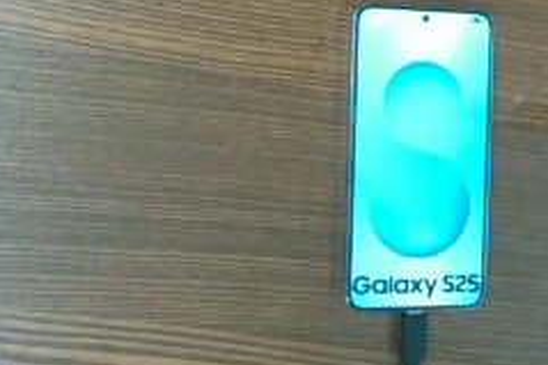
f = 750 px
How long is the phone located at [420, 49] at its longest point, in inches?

around 6 inches

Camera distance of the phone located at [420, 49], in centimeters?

around 36 centimeters

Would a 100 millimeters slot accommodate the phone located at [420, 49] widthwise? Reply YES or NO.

YES

